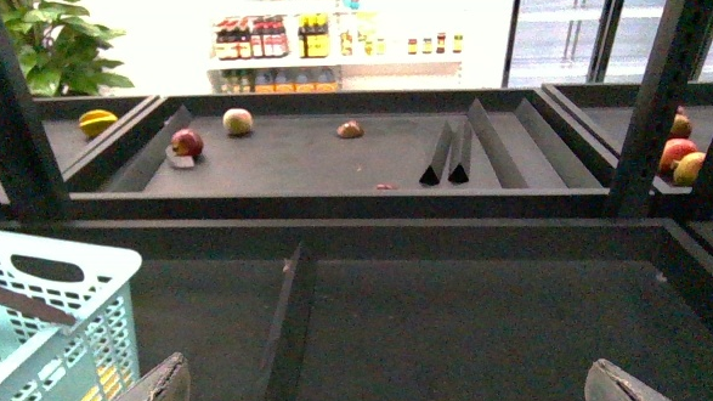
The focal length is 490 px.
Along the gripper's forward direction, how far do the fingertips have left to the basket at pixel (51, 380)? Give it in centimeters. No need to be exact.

Around 24 centimeters forward.

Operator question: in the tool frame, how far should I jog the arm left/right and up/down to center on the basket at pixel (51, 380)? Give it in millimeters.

The sideways and vertical offset from the gripper's axis to the basket at pixel (51, 380) is 275 millimeters left and 236 millimeters down.

